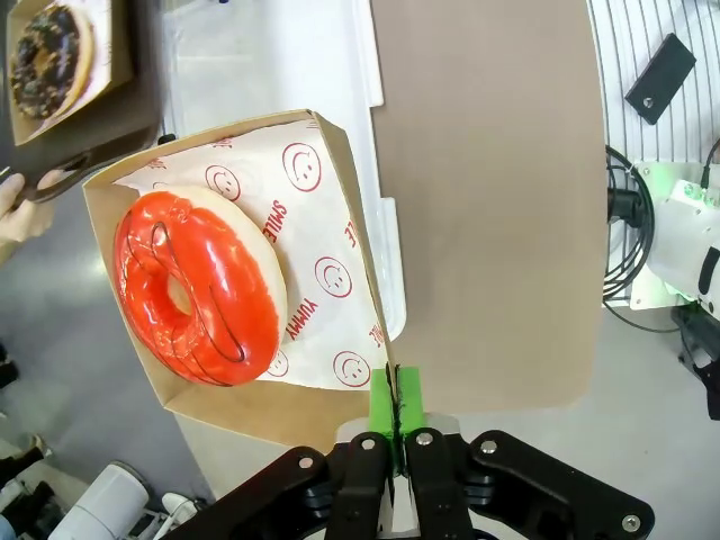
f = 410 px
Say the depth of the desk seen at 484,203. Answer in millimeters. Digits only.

443

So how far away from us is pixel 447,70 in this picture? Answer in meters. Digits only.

0.397

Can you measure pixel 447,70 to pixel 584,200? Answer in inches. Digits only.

8.5

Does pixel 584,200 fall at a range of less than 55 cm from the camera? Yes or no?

yes

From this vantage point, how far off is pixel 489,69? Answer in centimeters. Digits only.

39.1

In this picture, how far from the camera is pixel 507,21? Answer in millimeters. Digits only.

364

